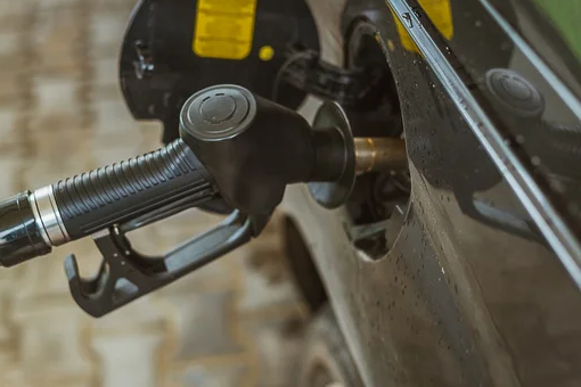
[INFO] viewer distance to the fuel filler flap at (212,36): 92.9 cm.
[INFO] the fuel filler flap at (212,36) distance from the ribbed nozzle grip at (129,189): 19.7 cm.
[INFO] the silver trim strip at (49,216) z-depth: 78.0 cm.
